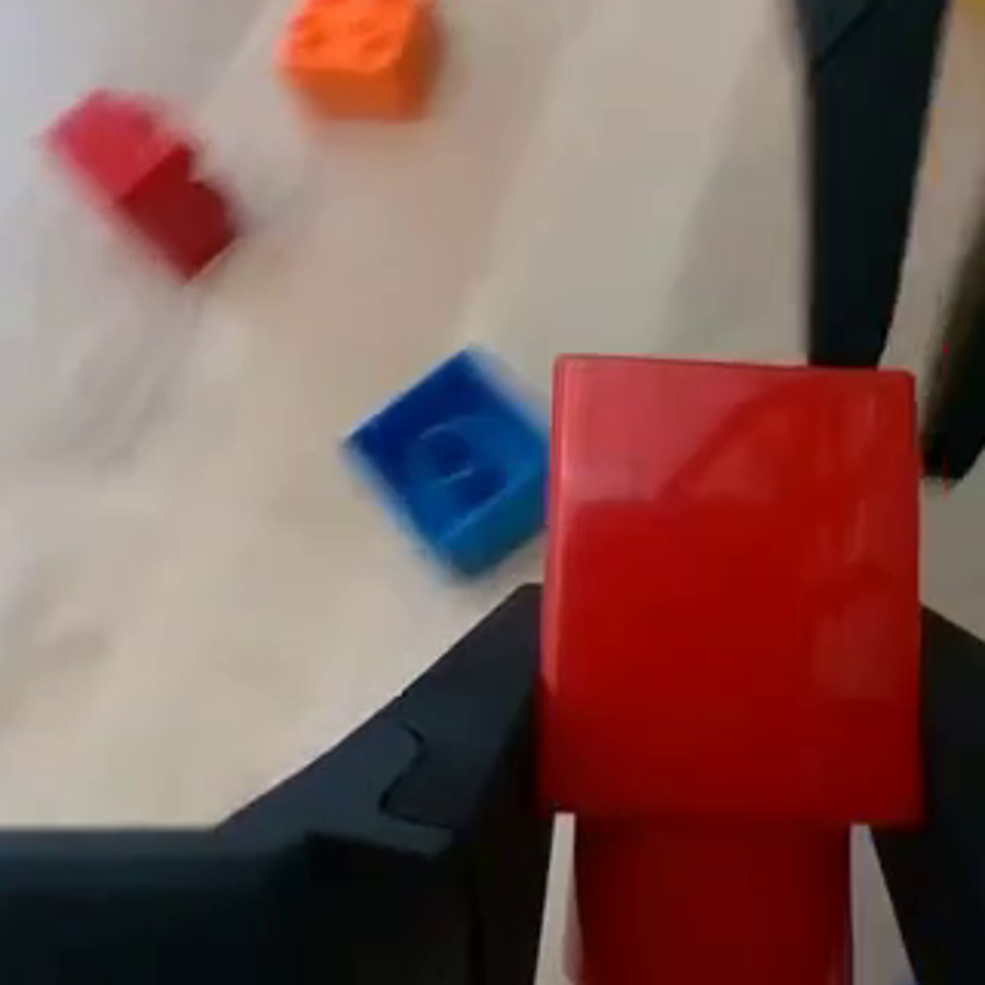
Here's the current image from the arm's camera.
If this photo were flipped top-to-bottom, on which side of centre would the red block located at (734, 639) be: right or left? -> right
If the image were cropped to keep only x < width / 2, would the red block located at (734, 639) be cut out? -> yes
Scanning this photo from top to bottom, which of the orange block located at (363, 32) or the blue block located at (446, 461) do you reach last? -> the blue block
